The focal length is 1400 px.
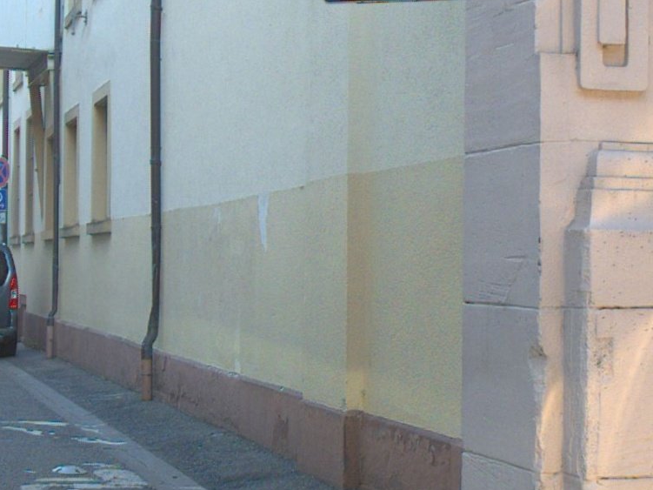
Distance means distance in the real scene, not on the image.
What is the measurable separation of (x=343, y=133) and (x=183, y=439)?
351cm

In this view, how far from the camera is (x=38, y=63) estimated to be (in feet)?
73.2

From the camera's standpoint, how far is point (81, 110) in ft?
63.1

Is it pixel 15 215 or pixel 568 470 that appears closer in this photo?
pixel 568 470

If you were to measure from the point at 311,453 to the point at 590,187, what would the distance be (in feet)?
18.8

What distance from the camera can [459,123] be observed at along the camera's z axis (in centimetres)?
678

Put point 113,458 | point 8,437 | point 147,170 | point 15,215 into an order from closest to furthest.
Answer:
point 113,458 < point 8,437 < point 147,170 < point 15,215

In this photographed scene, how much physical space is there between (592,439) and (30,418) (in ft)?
32.5

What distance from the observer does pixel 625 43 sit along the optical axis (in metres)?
3.10

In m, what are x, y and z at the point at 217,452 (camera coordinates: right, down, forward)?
(-0.78, 1.41, 10.00)

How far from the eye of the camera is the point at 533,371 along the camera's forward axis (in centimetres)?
318

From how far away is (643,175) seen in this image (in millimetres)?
3080

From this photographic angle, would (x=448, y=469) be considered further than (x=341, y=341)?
No

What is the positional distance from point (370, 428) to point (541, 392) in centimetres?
485

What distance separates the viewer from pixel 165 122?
13735 millimetres

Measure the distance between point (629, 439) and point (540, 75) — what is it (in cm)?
78

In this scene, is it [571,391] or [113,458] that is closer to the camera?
[571,391]

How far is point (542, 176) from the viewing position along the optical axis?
3.14m

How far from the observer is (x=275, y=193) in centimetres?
1004

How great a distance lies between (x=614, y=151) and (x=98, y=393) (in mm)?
12376

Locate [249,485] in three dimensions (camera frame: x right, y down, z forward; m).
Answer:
(-0.47, 1.39, 8.52)

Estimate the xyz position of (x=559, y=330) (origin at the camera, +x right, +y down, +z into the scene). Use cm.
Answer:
(51, 18, 307)

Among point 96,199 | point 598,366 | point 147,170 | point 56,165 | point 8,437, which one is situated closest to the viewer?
point 598,366
